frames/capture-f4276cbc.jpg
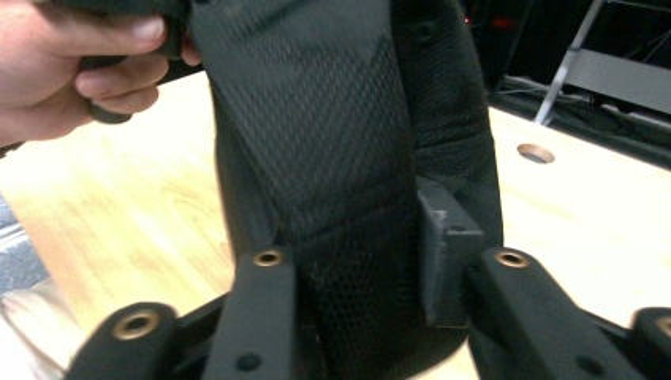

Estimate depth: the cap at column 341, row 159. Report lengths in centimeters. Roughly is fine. 8
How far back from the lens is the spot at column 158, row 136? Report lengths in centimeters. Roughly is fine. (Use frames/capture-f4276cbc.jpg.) 47
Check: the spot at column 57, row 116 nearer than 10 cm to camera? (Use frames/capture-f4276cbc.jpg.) no
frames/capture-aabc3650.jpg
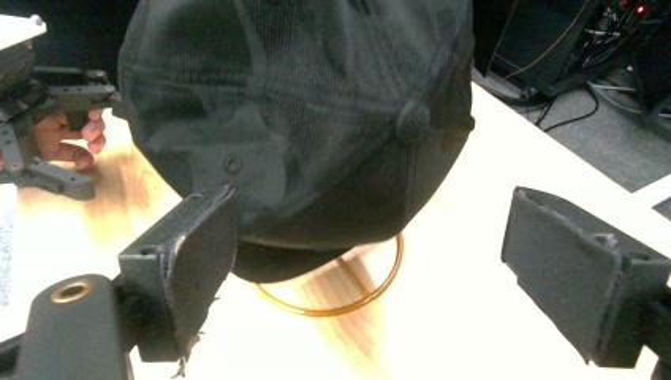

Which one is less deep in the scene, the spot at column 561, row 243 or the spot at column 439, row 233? spot at column 561, row 243
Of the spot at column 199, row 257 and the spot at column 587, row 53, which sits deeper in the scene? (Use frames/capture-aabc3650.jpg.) spot at column 587, row 53
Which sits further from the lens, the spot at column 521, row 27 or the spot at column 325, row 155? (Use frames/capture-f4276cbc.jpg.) spot at column 521, row 27
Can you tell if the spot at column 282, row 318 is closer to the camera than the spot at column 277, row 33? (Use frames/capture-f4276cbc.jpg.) yes
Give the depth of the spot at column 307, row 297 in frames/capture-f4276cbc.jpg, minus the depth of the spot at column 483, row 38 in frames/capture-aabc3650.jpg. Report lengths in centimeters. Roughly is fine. -140
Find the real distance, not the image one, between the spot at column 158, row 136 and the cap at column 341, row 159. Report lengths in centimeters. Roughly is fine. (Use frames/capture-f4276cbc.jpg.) 46
